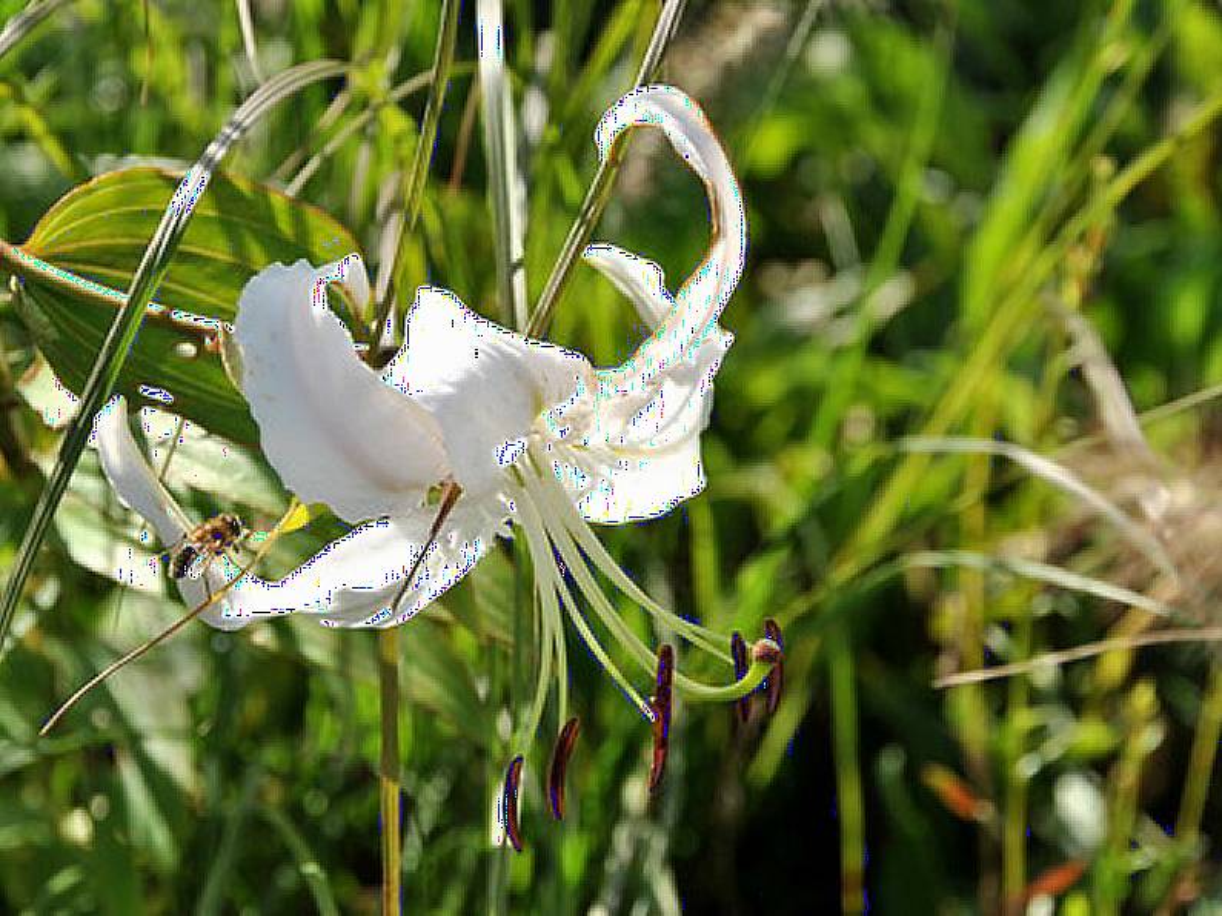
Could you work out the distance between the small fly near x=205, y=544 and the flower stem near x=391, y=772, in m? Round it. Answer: 0.06 m
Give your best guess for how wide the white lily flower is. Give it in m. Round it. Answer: 0.09 m
